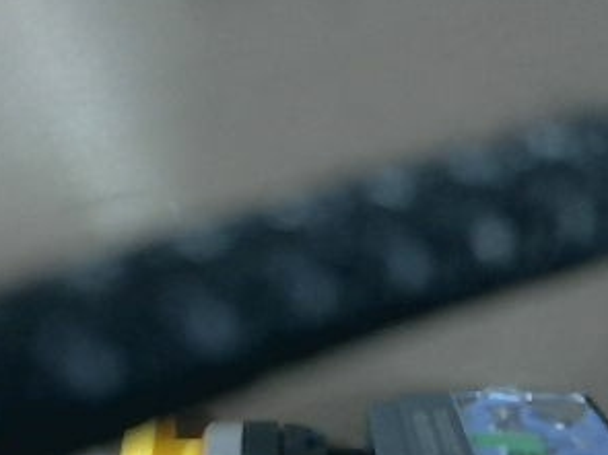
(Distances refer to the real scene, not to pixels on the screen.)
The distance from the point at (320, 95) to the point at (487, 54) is 1 inch.
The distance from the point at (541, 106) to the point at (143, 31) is 3 inches.
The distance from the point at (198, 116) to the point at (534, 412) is 3 inches.
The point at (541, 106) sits 6 inches from the camera.
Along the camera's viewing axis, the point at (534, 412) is 7 inches out.
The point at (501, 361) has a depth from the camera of 7 inches.
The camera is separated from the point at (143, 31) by 6 inches.
